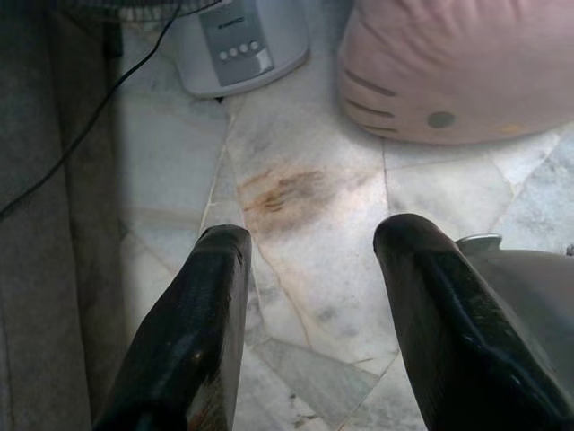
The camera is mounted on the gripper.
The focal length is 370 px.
The camera depth at the spot at pixel (x=74, y=358) is 404 millimeters.
Seen from the camera, the spot at pixel (x=140, y=308) lies at a depth of 734 millimeters.
Measured in 3D, the distance from the spot at pixel (x=519, y=115) to the spot at pixel (x=133, y=39) is 640 millimeters.
The spot at pixel (x=279, y=228) lies at a distance from the spot at pixel (x=140, y=308) of about 332 millimeters.
From the viewpoint of this photo, the spot at pixel (x=196, y=108) is 715 millimeters away.
